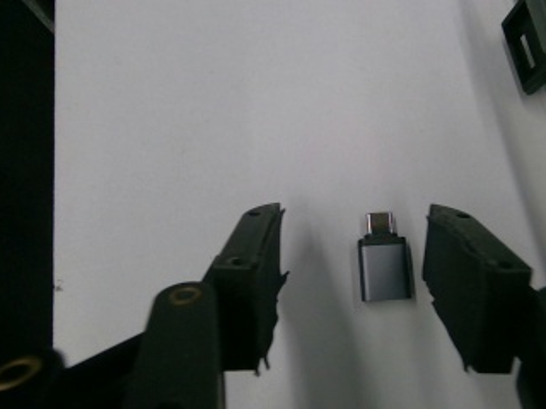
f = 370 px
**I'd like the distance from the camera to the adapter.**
about 11 cm

